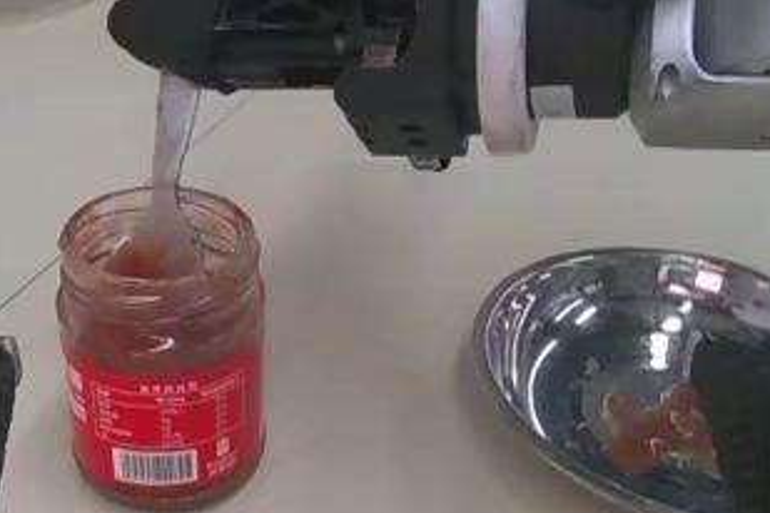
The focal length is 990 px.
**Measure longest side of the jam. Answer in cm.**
The span of the jam along its longest direction is 8.9 centimeters.

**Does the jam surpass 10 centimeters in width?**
No

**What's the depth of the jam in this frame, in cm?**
From where the picture was taken, the jam is about 24.6 centimeters away.

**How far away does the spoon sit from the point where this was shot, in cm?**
The spoon sits 26.8 centimeters from the camera.

